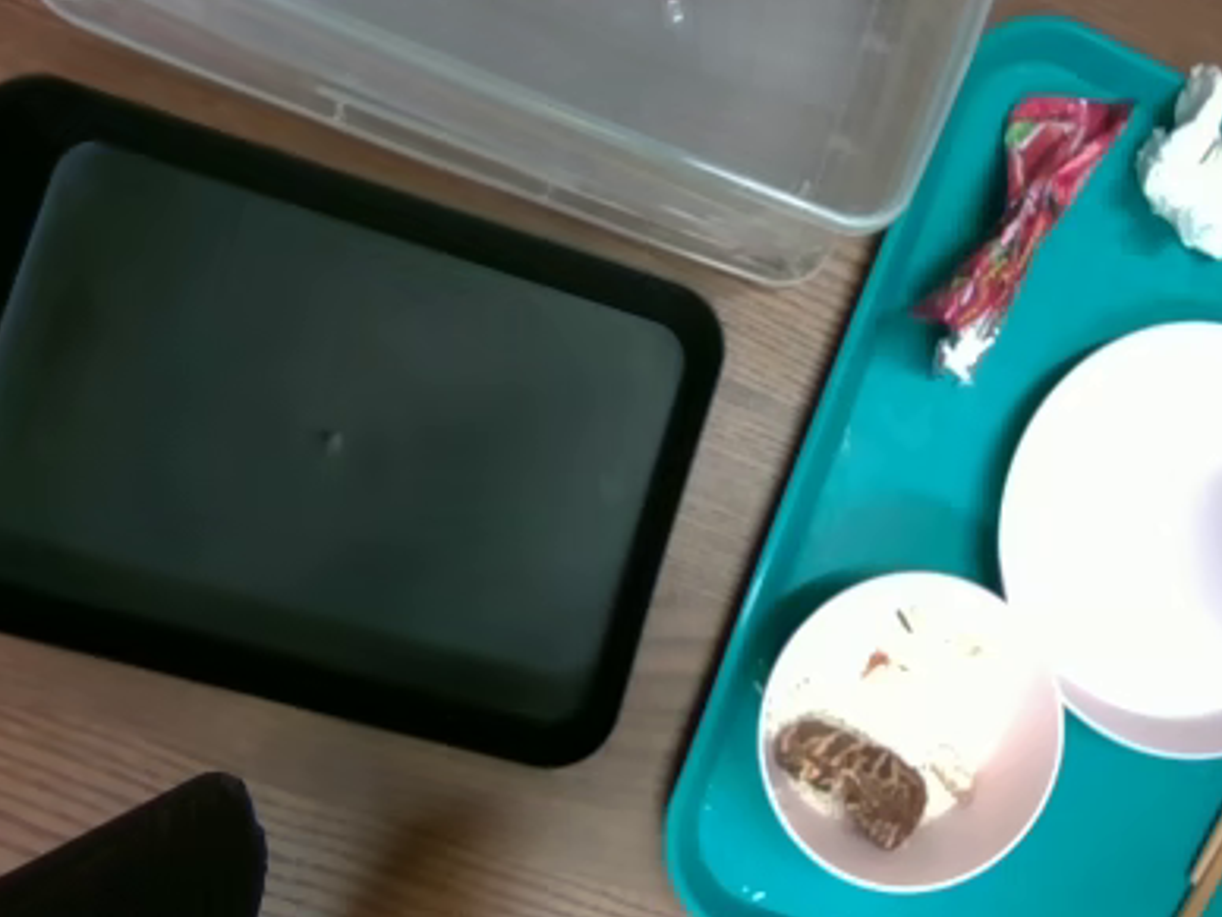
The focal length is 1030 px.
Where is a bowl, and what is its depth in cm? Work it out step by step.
Pixel: (990, 704)
Endpoints: (825, 602), (988, 869)
Apparent span = sqrt((988 - 825)^2 + (869 - 602)^2) = 313 px
Real span ≈ 12.1 cm
Depth = focal length * real span / apparent span = 1030 * 12.1 / 313 = 39.8 cm
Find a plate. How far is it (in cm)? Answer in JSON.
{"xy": [1195, 499], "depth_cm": 45.5}
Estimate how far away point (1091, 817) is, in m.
0.45
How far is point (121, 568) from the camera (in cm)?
37.8
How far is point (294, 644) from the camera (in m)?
0.39
